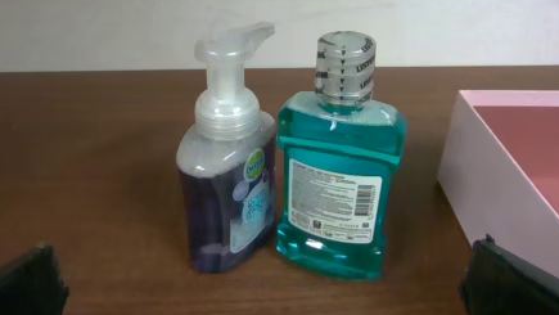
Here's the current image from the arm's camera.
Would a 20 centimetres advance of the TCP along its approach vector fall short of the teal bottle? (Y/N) N
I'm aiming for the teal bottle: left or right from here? Right for the teal bottle.
